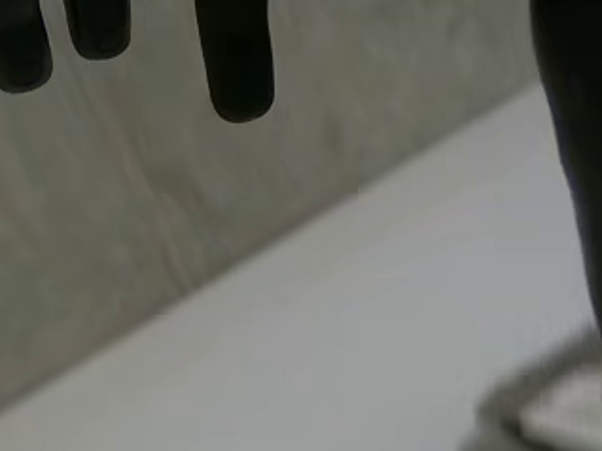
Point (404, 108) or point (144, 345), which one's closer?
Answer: Point (144, 345)
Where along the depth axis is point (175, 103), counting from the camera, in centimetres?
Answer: 67.3 centimetres
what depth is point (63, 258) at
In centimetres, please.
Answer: 61.3 centimetres
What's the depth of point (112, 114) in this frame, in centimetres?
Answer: 64.0 centimetres
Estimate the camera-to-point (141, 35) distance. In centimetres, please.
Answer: 65.5 centimetres
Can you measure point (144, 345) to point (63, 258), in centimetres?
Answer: 10.4 centimetres
